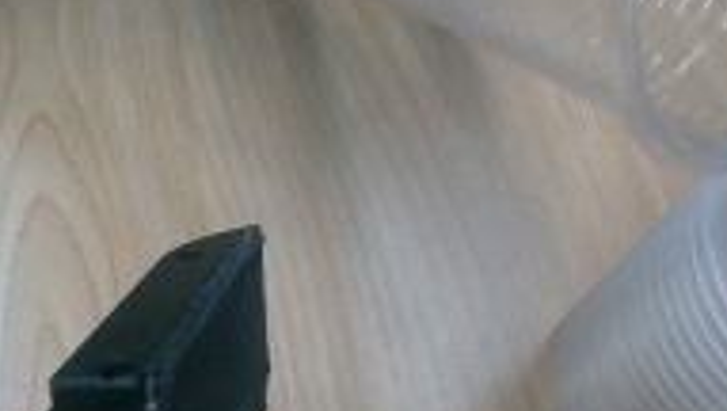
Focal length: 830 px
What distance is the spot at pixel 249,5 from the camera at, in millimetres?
293 millimetres
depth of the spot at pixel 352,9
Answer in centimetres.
30.3 centimetres
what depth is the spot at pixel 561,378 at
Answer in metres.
0.229 metres
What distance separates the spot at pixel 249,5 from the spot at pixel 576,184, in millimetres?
129 millimetres
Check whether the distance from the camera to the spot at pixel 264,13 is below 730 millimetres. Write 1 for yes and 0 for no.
1
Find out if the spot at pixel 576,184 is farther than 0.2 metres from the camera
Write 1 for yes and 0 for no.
1
